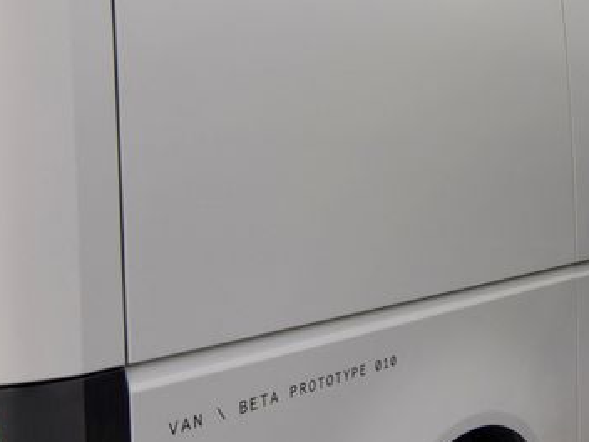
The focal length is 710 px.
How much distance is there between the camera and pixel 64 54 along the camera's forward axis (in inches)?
42.3

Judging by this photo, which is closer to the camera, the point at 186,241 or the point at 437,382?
the point at 186,241

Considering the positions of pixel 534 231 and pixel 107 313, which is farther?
pixel 534 231

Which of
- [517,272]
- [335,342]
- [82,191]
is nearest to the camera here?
[82,191]

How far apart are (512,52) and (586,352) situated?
0.97 m

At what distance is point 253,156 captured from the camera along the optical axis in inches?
50.8

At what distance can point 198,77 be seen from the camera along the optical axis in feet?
3.99

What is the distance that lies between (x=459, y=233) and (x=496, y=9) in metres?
0.60

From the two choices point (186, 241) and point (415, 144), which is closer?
point (186, 241)

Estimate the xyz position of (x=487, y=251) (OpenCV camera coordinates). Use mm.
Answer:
(497, 79, 1775)

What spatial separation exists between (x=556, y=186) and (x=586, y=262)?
32 cm

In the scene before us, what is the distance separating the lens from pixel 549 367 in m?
1.98

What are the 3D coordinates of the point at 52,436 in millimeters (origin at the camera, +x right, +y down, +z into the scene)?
(-349, 313, 1116)

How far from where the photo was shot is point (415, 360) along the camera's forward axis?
1.61 metres

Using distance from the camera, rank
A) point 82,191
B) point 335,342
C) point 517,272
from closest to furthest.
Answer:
point 82,191 → point 335,342 → point 517,272

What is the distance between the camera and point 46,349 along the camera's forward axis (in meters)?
1.10

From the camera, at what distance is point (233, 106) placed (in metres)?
1.26

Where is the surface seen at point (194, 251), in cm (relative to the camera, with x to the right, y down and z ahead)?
(-16, 5, 123)

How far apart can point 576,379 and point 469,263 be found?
67 cm

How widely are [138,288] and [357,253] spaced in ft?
1.60

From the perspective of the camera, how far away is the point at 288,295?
1.36m

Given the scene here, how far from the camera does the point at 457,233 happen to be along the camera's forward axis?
169 centimetres

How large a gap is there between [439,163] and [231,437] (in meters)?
0.76
